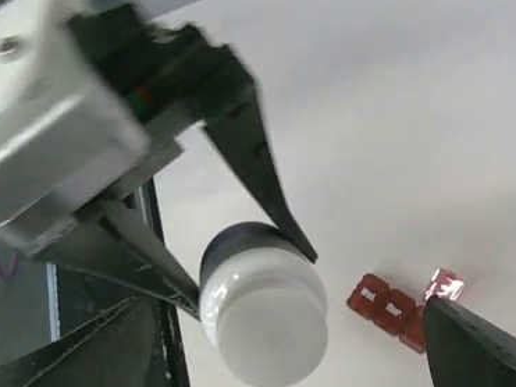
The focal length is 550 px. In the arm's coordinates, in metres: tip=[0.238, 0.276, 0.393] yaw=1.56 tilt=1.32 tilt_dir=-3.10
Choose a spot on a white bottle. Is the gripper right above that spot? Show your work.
White bottle: at (264, 304)
Going straight down, the gripper lands at: (317, 347)
Error right in the image ≈ -0.015 m
Error up in the image ≈ 0.012 m
Image right, in the arm's axes = (cos(yaw), sin(yaw)) = (cos(1.56), sin(1.56)) = (0.011, 1.000)
Image up, in the arm's axes = (-sin(yaw), cos(yaw)) = (-1.000, 0.011)
Move = error right × image right + error up × image up = -0.015 × (0.011, 1.000) + 0.012 × (-1.000, 0.011) = (-0.012, -0.015) m
Goal = tip + move = (0.238, 0.276) + (-0.012, -0.015) = (0.226, 0.261) m
Length of the move = √((-0.012)² + (-0.015)²) = 0.019 m
Lined up (within 0.02 m)? 0.019 < 0.02, so yes
